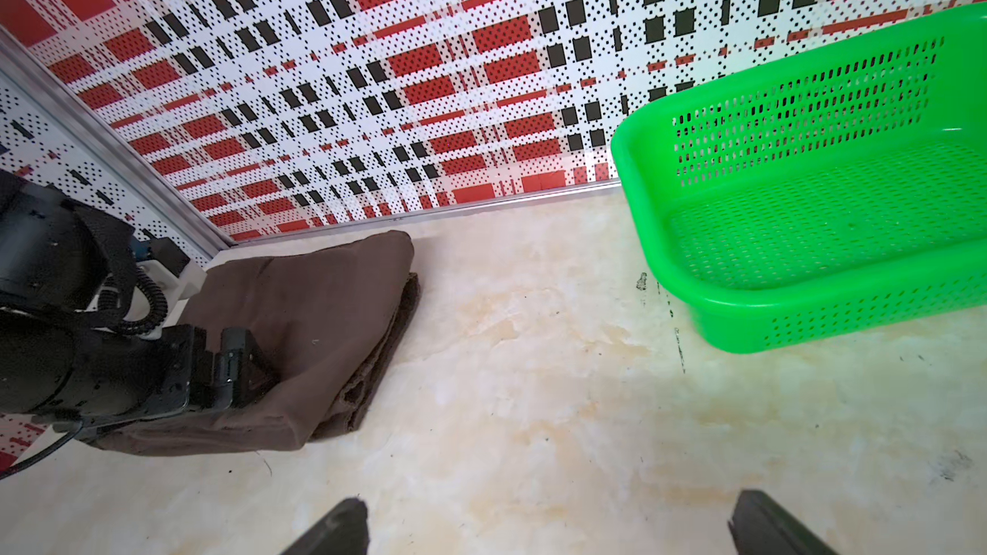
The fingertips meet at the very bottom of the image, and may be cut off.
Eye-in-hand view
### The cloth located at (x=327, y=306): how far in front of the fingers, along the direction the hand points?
32.7 centimeters ahead.

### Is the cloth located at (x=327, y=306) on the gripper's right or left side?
Confirmed: left.

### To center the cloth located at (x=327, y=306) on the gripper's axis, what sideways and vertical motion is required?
The gripper should go 25.4 centimeters left and 10.1 centimeters down.

